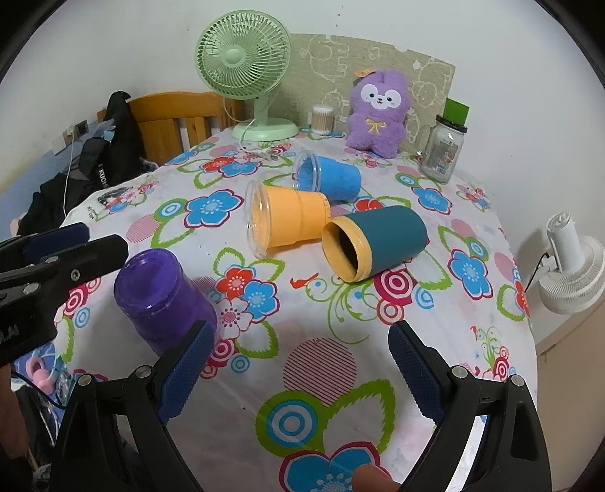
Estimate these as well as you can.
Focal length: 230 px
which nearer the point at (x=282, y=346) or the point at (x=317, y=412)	point at (x=317, y=412)
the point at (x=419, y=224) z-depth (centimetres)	23
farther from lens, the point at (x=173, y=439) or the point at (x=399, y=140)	point at (x=399, y=140)
